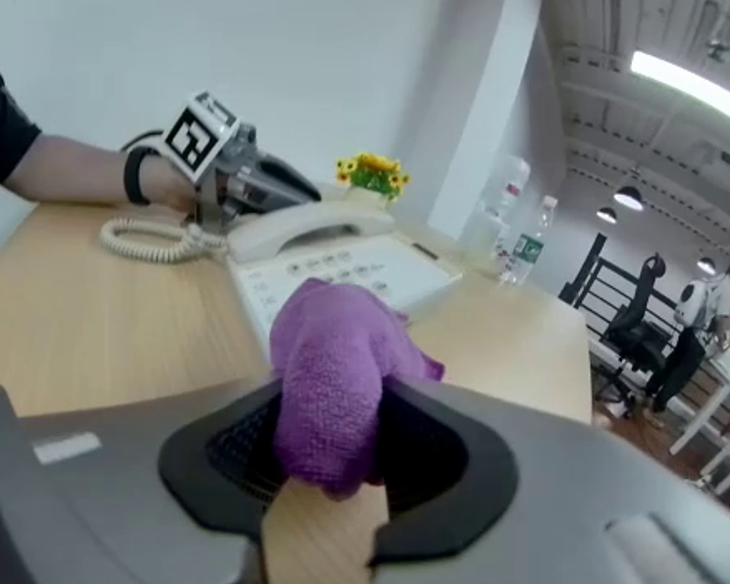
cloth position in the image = x=331, y=383
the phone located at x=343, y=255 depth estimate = 10.1 inches
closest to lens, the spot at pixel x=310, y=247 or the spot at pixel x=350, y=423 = the spot at pixel x=350, y=423
